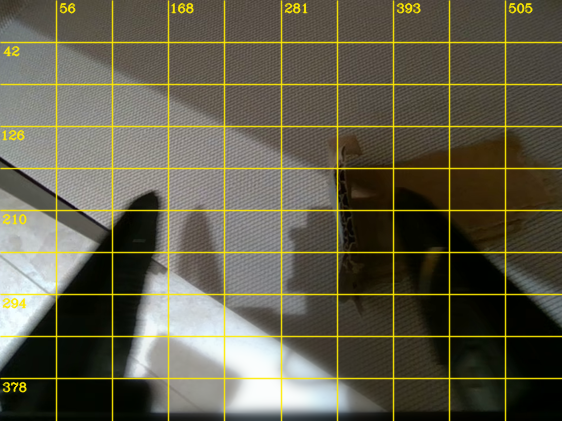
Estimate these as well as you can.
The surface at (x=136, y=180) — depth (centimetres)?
16.7 centimetres
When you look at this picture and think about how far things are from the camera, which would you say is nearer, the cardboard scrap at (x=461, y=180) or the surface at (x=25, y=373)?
the surface at (x=25, y=373)
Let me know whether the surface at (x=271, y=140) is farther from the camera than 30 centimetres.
no
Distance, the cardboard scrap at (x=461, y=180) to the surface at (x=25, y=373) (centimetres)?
15.4 centimetres
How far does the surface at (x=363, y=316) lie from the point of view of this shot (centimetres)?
14.3 centimetres
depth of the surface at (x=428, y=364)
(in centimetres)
13.7 centimetres
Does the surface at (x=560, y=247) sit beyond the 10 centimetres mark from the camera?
yes
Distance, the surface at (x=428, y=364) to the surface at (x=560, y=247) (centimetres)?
6.6 centimetres
